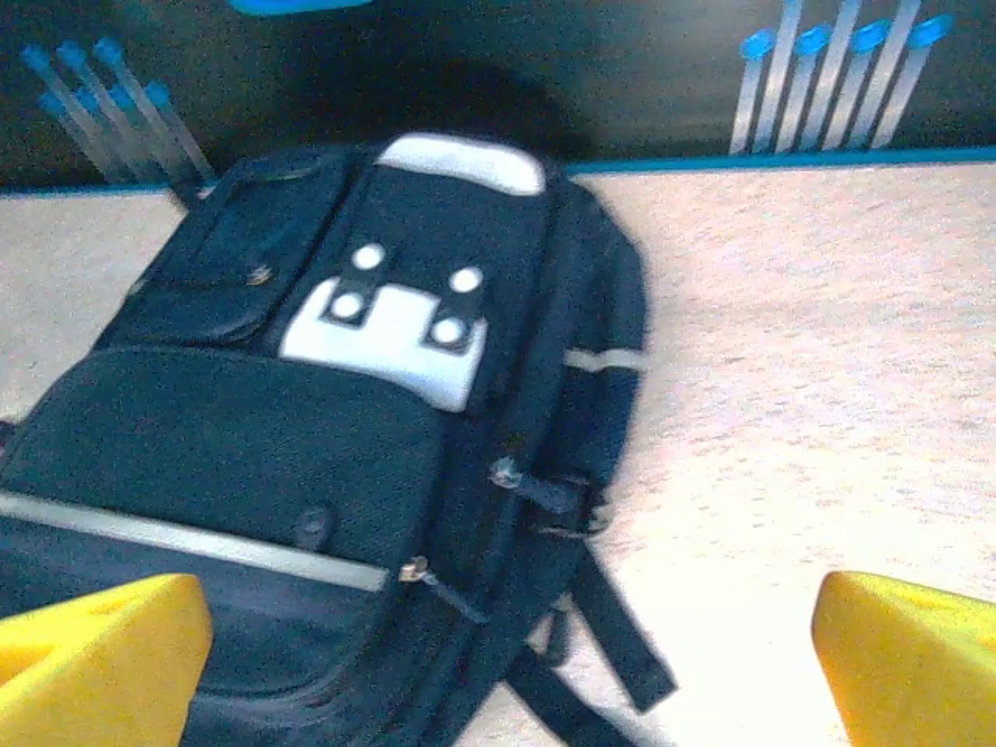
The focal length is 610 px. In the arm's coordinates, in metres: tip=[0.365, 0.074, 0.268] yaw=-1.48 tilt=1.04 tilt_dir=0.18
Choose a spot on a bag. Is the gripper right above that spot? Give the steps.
Bag: pixel (347, 411)
Spot straight below the gripper: (581, 723)
Offset right in the picture ≈ -0.101 m
Offset up in the picture ≈ 0.129 m
Picture right, in the arm's axes = (cos(yaw), sin(yaw)) = (cos(-1.48), sin(-1.48)) = (0.091, -0.996)
Picture up, in the arm's axes = (-sin(yaw), cos(yaw)) = (0.996, 0.091)
Move = offset right × picture right + offset up × picture up = -0.101 × (0.091, -0.996) + 0.129 × (0.996, 0.091) = (0.119, 0.112) m
Target = tip + move = (0.365, 0.074) + (0.119, 0.112) = (0.484, 0.186) m
Distance to move = √(0.119² + 0.112²) = 0.163 m
Lined up (within 0.02 m)? 0.163 ≥ 0.02, so no
